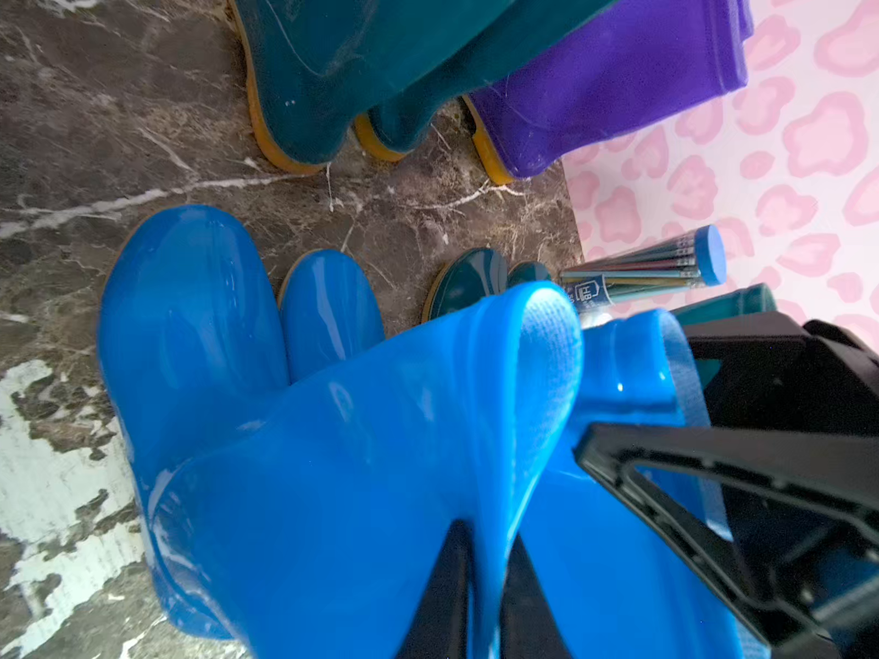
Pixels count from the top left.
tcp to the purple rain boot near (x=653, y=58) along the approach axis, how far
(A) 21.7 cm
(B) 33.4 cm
B
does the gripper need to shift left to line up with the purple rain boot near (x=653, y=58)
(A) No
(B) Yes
A
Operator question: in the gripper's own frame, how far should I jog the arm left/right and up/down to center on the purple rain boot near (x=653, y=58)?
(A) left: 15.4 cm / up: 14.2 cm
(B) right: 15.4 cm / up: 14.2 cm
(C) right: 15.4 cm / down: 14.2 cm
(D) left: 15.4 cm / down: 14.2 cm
B
